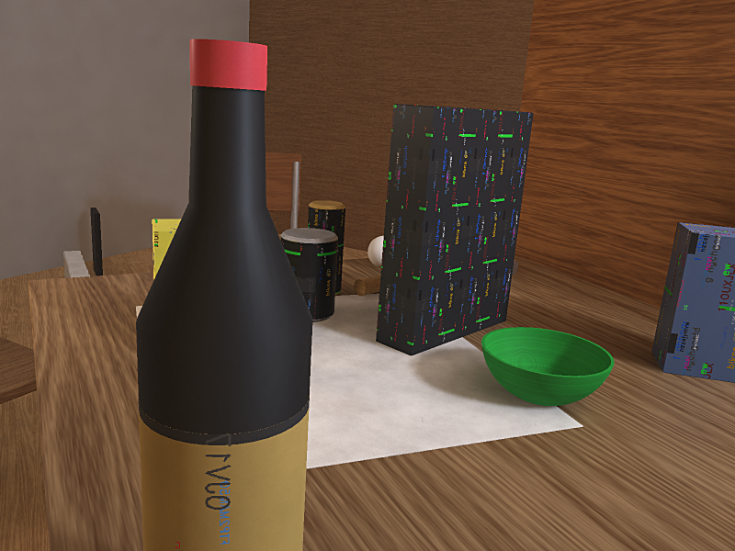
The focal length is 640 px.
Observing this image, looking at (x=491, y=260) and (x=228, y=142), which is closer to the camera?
(x=228, y=142)

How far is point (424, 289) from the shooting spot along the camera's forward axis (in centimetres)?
72.1

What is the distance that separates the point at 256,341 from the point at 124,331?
0.557 metres

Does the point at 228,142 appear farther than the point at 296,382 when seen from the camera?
No

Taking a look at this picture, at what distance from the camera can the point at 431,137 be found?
66.7cm

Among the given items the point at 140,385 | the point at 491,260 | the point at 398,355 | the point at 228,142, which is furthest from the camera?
the point at 491,260

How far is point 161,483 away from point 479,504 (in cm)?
27.7

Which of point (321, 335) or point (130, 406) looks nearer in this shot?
point (130, 406)

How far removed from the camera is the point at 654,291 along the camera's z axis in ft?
3.338

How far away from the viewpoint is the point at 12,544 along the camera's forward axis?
5.008 feet

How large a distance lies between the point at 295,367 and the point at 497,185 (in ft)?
1.855

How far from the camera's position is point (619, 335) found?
2.794 ft

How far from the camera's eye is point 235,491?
0.265 m

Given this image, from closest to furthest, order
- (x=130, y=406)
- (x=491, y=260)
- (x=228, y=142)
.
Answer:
(x=228, y=142)
(x=130, y=406)
(x=491, y=260)

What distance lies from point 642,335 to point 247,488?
725mm

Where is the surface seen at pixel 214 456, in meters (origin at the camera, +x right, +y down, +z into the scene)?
(-0.062, 0.074, 0.259)

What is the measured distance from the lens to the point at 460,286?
77.4cm

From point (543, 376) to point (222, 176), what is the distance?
42.5 cm

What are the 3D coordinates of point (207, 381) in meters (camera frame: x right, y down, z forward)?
(-0.063, 0.042, 0.250)

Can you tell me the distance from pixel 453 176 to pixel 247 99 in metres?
0.487

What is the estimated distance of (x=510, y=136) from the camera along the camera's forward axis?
30.50 inches

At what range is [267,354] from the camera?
25.5 centimetres

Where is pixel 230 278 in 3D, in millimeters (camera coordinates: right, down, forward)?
(-54, 1, 251)
